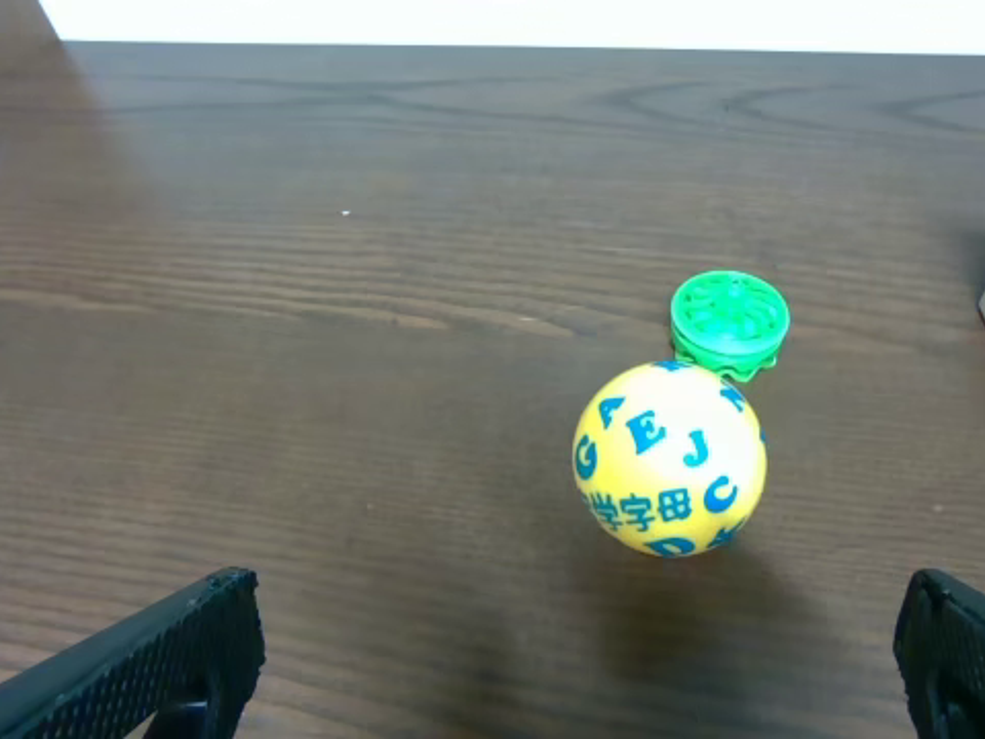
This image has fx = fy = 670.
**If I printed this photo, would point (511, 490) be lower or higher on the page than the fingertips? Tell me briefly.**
Point (511, 490) is higher in the photo.

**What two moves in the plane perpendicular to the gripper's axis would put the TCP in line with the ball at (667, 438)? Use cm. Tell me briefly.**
Go 3.0 cm right and 3.4 cm down.

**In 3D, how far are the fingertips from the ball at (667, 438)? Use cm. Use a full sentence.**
From the fingertips, the distance to the ball at (667, 438) comes to 11.0 cm.

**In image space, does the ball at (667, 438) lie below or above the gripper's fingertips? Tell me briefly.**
In the shot, the ball at (667, 438) is above the gripper's fingertips.

